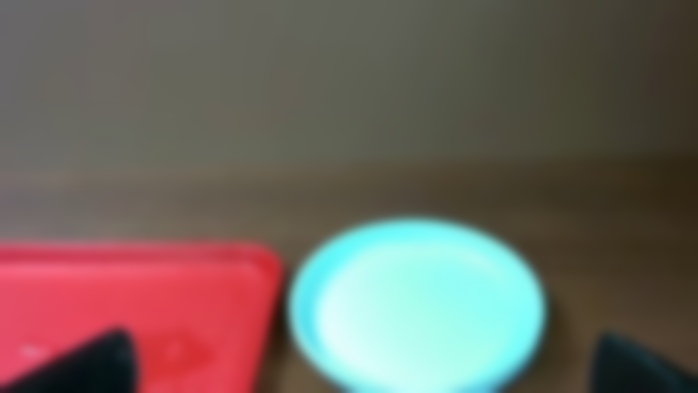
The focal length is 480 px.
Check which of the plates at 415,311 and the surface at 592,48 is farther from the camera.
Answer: The surface at 592,48
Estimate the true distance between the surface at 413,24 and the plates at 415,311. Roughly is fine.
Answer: Approx. 35 cm
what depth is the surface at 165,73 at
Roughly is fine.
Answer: Approx. 58 cm
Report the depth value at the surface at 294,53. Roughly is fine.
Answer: Approx. 57 cm
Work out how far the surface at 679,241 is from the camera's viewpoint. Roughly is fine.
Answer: Approx. 45 cm
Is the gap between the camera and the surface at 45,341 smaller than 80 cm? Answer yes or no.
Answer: Yes
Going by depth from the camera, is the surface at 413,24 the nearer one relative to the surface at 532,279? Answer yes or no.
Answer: No
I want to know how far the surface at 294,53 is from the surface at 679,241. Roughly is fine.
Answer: Approx. 46 cm
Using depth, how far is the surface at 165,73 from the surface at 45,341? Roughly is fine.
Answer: Approx. 34 cm
